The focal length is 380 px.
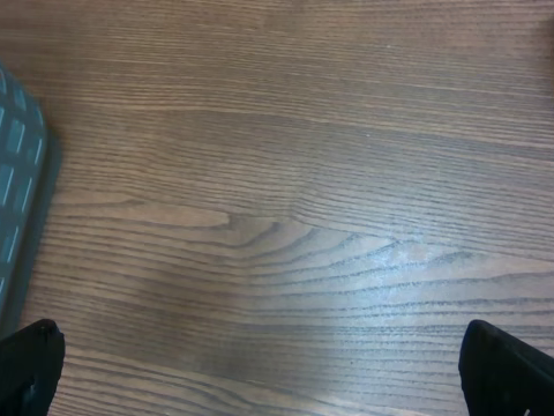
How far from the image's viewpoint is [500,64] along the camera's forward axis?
328 millimetres

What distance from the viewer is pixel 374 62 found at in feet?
1.089

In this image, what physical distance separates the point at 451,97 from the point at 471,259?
0.444 feet

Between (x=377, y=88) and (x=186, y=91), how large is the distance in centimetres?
16.7

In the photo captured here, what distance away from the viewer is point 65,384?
0.275 metres

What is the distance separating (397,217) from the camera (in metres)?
0.300

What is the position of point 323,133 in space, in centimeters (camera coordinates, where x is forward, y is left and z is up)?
(31.8, -3.9, 6.2)

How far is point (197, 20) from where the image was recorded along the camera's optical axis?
34.8 cm

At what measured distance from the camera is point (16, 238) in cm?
25.8

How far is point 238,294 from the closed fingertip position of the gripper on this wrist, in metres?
0.198

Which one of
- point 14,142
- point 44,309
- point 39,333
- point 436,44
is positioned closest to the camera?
point 39,333

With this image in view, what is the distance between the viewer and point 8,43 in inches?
13.77

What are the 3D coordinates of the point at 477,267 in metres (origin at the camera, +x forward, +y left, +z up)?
(0.290, -0.151, -0.045)

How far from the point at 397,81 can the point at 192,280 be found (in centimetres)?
24.0

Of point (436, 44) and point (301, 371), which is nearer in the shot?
point (301, 371)

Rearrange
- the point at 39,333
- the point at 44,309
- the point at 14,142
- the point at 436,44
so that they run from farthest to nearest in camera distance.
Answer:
the point at 436,44 → the point at 44,309 → the point at 14,142 → the point at 39,333

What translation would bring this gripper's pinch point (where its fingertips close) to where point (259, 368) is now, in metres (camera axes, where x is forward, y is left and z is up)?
(0.181, 0.007, -0.084)

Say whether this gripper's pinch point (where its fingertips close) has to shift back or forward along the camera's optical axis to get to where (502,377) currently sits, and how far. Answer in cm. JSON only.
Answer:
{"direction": "back", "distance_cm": 1.9}

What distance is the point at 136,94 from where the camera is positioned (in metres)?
0.332

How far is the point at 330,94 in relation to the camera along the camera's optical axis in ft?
1.069

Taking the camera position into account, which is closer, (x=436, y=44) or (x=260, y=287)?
(x=260, y=287)

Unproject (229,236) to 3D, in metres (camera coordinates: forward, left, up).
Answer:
(0.299, 0.039, -0.023)

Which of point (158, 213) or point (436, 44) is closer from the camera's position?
point (158, 213)

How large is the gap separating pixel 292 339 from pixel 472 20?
31.5cm

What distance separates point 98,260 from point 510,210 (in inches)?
12.94

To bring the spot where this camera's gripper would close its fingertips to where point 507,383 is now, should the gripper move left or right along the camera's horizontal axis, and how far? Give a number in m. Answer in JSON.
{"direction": "right", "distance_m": 0.051}

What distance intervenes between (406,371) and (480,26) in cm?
29.8
